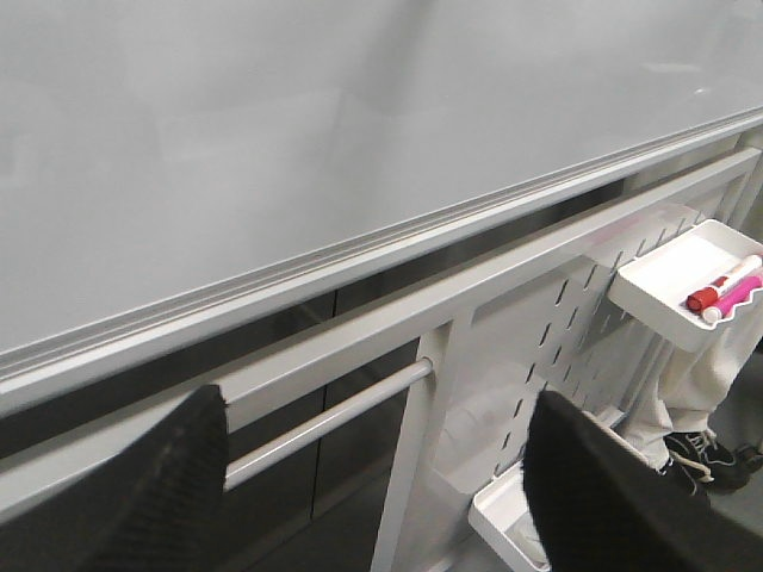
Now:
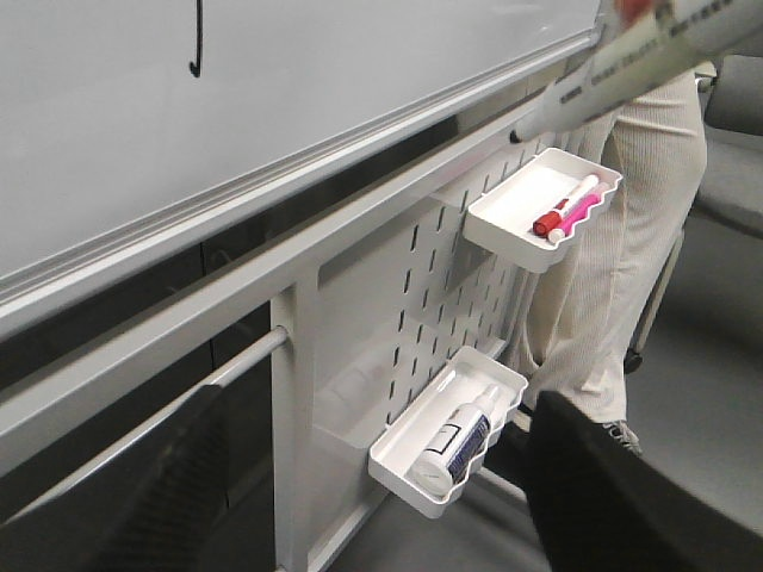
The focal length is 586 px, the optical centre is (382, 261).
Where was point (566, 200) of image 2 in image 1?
[725, 278]
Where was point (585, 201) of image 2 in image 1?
[747, 283]
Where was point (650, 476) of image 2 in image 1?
on the gripper
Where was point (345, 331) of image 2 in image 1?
[479, 374]
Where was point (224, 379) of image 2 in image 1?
[373, 400]
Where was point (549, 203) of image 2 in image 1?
[705, 277]
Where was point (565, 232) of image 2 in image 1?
[723, 313]
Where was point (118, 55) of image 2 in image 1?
[367, 94]
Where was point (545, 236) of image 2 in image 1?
[699, 313]
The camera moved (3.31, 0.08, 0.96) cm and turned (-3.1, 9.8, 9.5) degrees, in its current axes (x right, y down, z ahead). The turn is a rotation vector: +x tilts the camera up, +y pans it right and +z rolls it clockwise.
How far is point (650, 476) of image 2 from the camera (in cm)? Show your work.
Match in image 1: it moves with the camera, so can't triangulate
Depth by eye ~ 8.3 cm
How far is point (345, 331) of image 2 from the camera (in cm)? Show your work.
Match in image 1: (479, 374)
Lens distortion: small
Without the rotation = (479, 374) rotated by (3.1, -9.8, -9.5) degrees = (392, 331)
Parallax in x = 392 - 345 = 47 px
Pixels from centre = 392 - 382 = 10 px
Depth = (focal length * move right - pixels from centre * move ahead) / parallax = (586 * 3.31 - 10 * 0.96) / 47 = (1939.66 - 9.6) / 47 = 1930.06 / 47 = 41.1 cm
